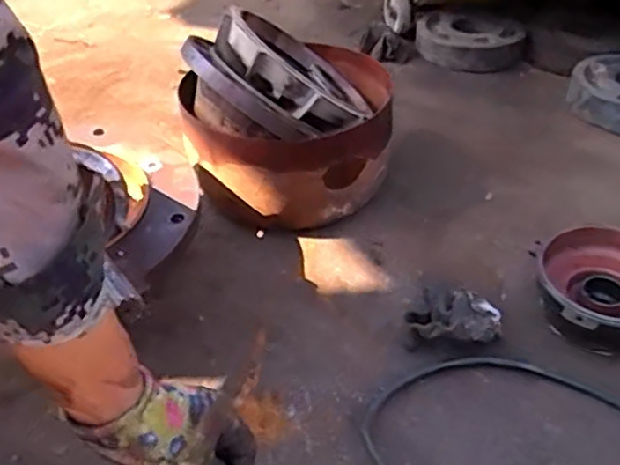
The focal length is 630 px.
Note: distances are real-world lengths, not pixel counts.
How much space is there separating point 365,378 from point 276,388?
0.340ft

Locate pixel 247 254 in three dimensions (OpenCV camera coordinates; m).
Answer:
(-0.091, 0.033, 0.927)

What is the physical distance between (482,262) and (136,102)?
80.4 centimetres

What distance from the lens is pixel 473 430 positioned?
675 mm

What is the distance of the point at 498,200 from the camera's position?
3.195 feet

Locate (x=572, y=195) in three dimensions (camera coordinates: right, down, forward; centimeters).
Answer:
(42.6, -5.9, 99.8)

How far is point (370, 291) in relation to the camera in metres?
0.849

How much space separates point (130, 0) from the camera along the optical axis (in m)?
1.724

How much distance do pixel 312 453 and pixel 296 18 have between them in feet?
4.378

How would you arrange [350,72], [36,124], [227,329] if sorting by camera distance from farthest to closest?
1. [350,72]
2. [227,329]
3. [36,124]

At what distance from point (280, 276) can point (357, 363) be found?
18.6 centimetres

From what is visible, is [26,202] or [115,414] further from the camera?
[115,414]

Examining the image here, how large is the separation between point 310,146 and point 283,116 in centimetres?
6.1

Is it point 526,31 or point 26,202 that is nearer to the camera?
point 26,202

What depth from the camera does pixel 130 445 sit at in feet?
1.463

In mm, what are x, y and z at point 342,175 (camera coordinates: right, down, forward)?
(45, -79, 876)

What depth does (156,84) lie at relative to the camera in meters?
1.359

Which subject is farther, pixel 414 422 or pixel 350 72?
pixel 350 72

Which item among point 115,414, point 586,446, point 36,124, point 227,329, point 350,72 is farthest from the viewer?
point 350,72

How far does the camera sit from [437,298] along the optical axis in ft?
2.633

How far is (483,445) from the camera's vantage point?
2.161ft

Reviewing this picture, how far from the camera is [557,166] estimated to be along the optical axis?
3.443ft

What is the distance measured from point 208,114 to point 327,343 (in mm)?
367
